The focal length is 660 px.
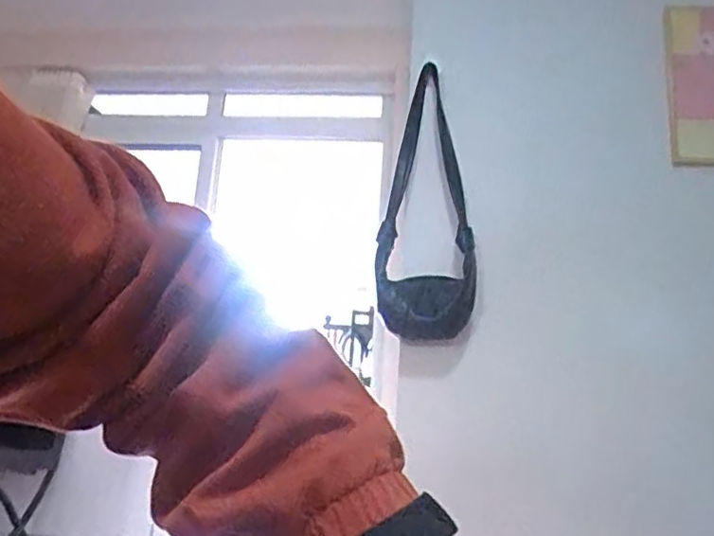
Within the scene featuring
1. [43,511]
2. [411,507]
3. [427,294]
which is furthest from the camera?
[43,511]

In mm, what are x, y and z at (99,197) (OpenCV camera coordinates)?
(-112, -31, 286)

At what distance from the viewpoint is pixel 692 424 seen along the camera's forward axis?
4.719 ft

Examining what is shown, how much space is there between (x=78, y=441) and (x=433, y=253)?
5.648 feet

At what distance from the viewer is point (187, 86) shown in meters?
2.43

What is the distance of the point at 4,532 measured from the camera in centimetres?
227.7

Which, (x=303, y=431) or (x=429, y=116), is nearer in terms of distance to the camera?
(x=303, y=431)

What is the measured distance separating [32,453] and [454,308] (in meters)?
1.85

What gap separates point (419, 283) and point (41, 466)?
1.78m

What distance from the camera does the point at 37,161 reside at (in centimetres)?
27.6

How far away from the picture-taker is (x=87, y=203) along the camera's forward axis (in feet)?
0.93

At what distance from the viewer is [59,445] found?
7.839 ft

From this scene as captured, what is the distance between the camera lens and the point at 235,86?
241.5 cm

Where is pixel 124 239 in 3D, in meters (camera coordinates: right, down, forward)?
(-0.102, -0.013, 0.287)

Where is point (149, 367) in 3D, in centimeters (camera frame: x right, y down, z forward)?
(-9.3, 4.5, 29.2)

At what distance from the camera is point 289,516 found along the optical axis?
0.27 m

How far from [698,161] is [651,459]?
71.8 cm

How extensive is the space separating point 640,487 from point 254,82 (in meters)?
1.81

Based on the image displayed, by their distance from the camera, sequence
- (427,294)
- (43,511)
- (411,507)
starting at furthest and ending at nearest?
(43,511) > (427,294) > (411,507)

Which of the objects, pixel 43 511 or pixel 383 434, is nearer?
pixel 383 434

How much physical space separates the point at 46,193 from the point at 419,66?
124.4cm

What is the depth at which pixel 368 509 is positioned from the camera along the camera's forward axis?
27.2 centimetres
